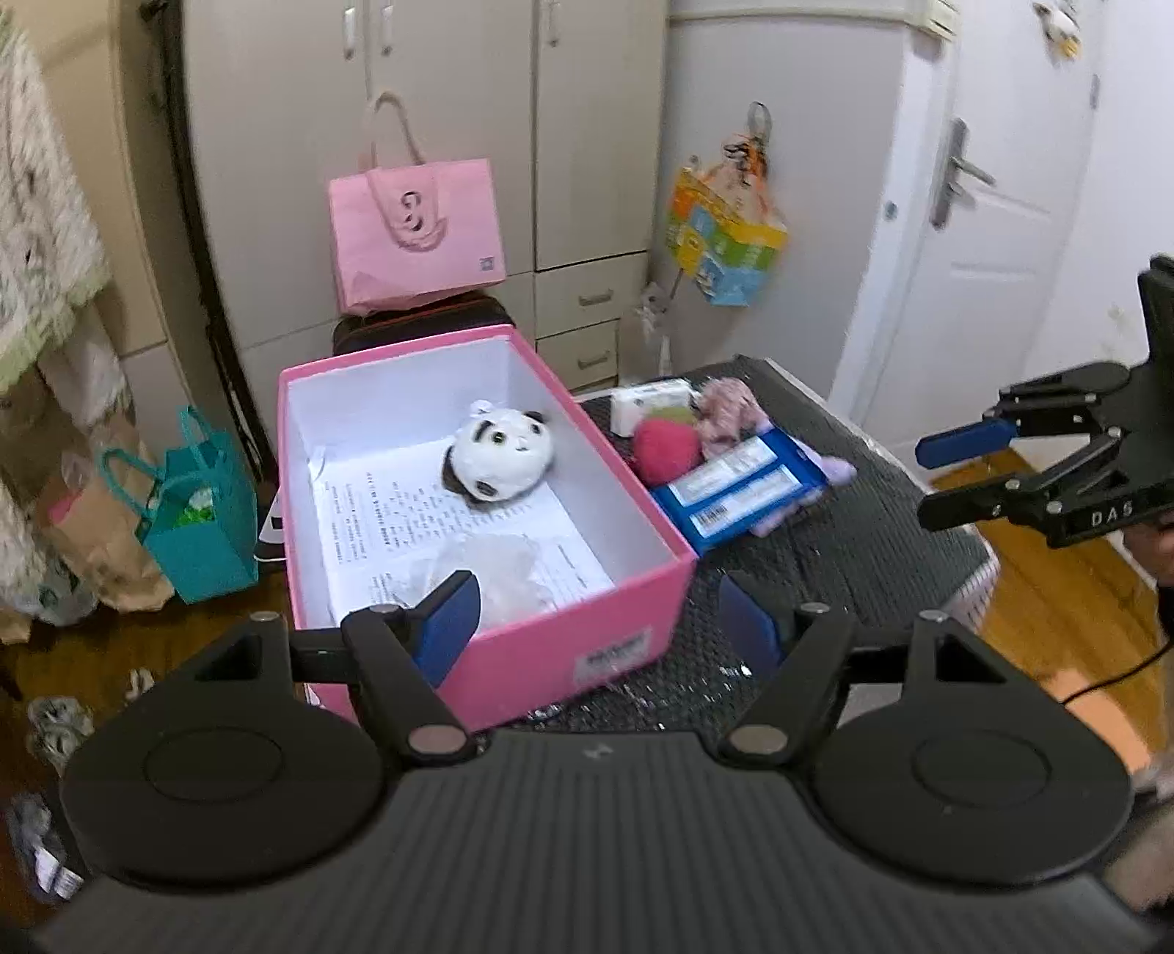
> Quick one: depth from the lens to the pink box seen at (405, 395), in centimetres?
45.8
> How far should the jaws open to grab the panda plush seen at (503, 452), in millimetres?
83
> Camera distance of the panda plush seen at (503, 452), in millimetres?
403
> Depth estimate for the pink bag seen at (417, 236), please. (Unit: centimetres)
93.1
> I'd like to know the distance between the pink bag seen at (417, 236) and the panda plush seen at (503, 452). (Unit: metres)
0.715
